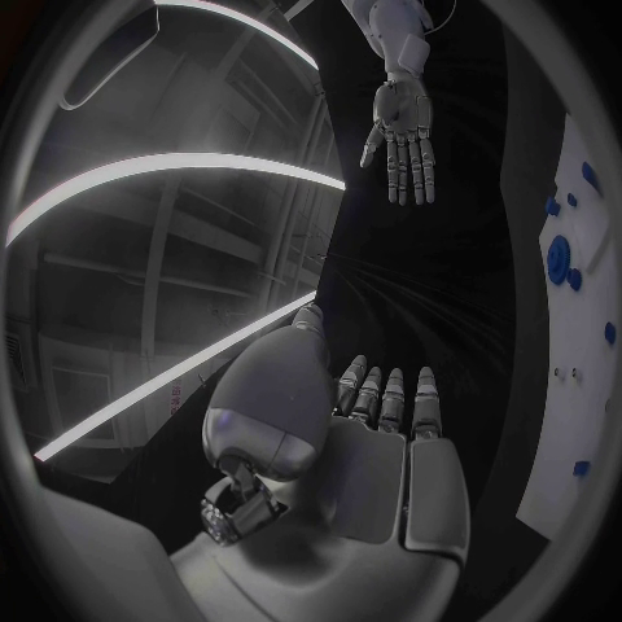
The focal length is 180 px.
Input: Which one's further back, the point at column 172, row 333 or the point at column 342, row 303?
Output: The point at column 172, row 333
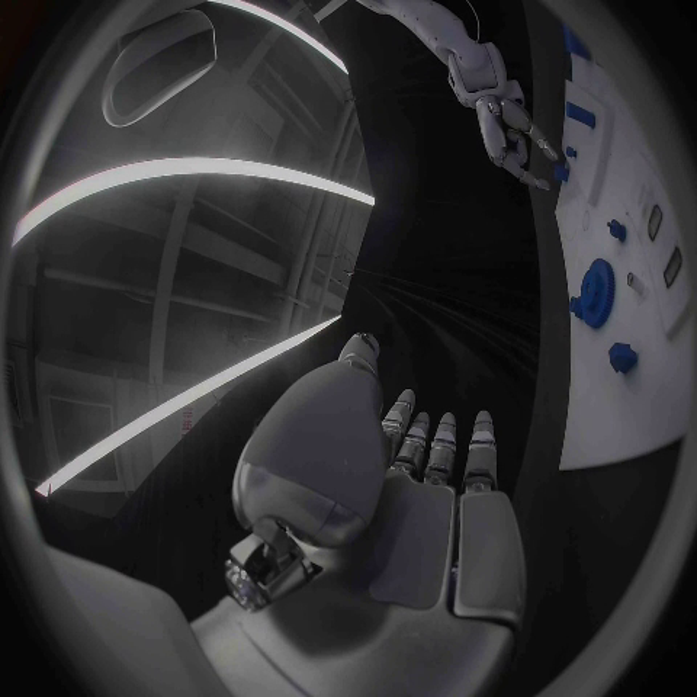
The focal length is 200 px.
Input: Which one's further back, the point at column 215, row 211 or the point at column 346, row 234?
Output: The point at column 346, row 234
